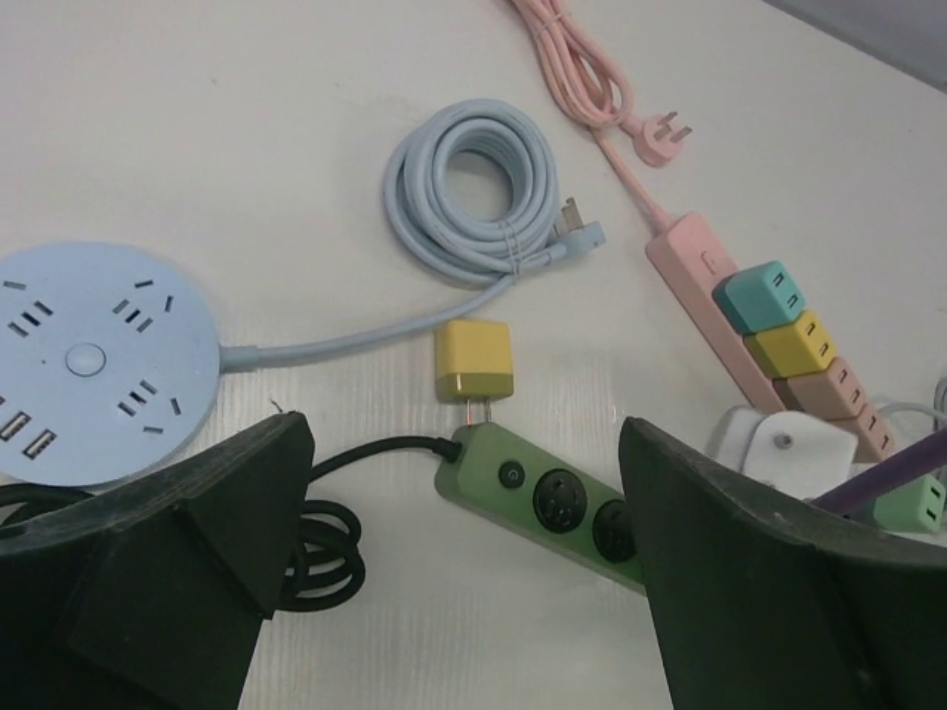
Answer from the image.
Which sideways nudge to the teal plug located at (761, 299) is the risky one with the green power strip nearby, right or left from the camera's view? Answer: left
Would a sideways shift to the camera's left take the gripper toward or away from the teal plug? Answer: away from
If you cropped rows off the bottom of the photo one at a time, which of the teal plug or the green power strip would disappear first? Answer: the green power strip
